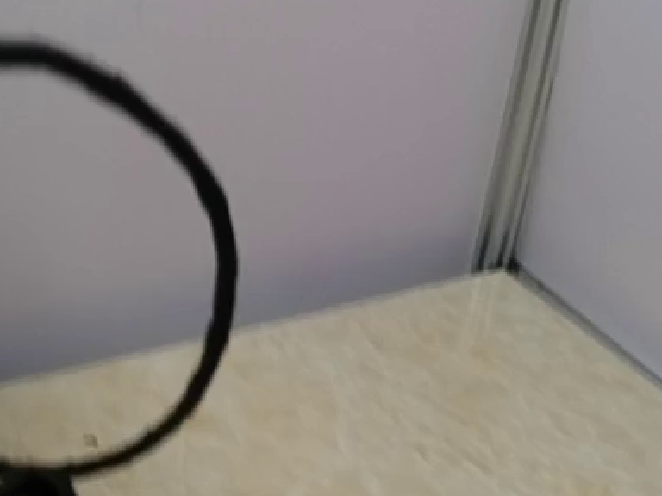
How far into the scene is the spot at (478, 90), counting from the camera? Tell me briefly.
Answer: Along the camera's viewing axis, the spot at (478, 90) is 34.2 in out.
How far into the scene is the spot at (537, 116), counting from the camera? Tell me briefly.
Answer: Along the camera's viewing axis, the spot at (537, 116) is 35.2 in out.
How far into the scene is the spot at (9, 443), counting from the camera? Tell me briefly.
Answer: Along the camera's viewing axis, the spot at (9, 443) is 24.4 in out.
How far into the scene is the spot at (352, 460), counting from the camera? Tell me briefly.
Answer: Along the camera's viewing axis, the spot at (352, 460) is 25.7 in out.
How far into the scene is the spot at (176, 9), counting from the camera? Tell me briefly.
Answer: Along the camera's viewing axis, the spot at (176, 9) is 25.9 in out.
How far into the scene is the spot at (206, 457), counting from the camera? Tell me briefly.
Answer: Along the camera's viewing axis, the spot at (206, 457) is 25.0 in out.
